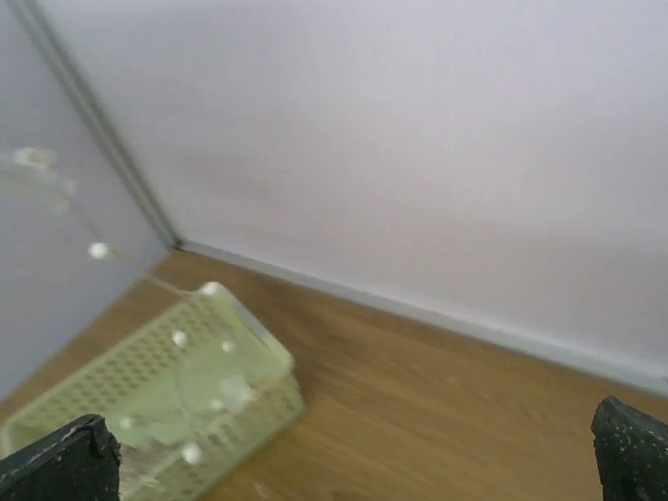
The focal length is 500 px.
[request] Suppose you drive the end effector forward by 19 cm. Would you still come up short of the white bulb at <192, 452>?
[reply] yes
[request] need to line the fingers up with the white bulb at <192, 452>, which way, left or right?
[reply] Left for the white bulb at <192, 452>.
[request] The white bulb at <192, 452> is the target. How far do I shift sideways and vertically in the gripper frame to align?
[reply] Move the gripper 15.5 cm to the left and 30.3 cm down.
